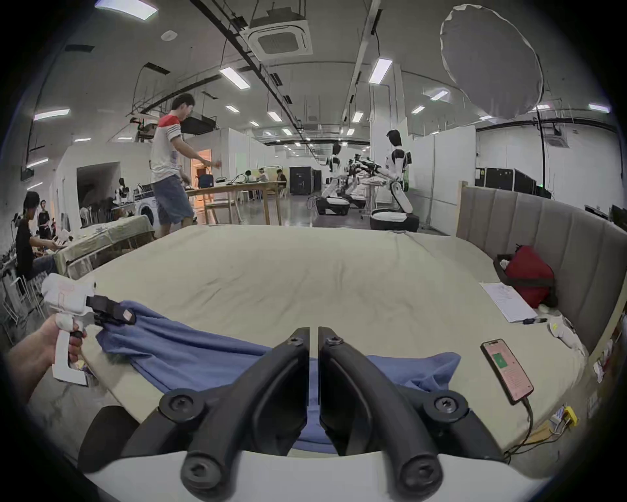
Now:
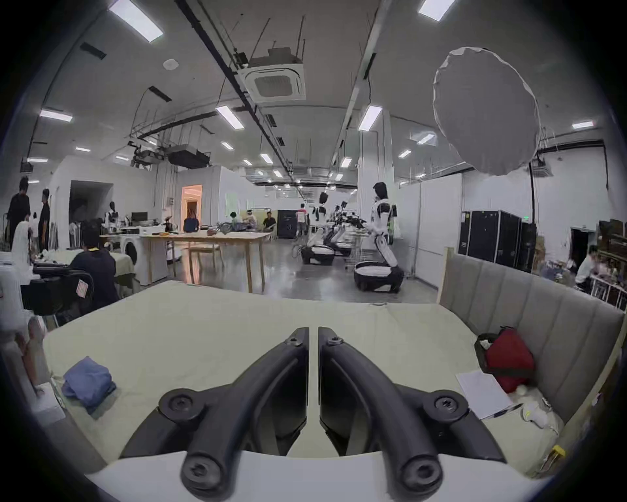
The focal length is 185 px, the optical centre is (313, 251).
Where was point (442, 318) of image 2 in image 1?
[460, 245]
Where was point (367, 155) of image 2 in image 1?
[379, 109]
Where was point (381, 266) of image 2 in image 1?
[397, 212]
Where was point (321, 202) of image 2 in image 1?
[334, 153]
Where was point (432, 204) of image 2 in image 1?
[446, 155]
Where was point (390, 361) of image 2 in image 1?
[415, 268]
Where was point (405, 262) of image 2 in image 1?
[420, 212]
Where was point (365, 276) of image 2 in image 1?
[381, 221]
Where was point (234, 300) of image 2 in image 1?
[257, 231]
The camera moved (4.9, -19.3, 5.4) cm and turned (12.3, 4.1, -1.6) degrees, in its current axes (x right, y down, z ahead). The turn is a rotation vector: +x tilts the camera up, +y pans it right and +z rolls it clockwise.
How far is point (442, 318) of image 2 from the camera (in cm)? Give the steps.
In image 1: (460, 245)
Lens distortion: too large to triangulate
Depth ≈ 80.3 cm
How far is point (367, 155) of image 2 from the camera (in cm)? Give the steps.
In image 1: (379, 109)
Lens distortion: too large to triangulate
Depth ≈ 542.8 cm
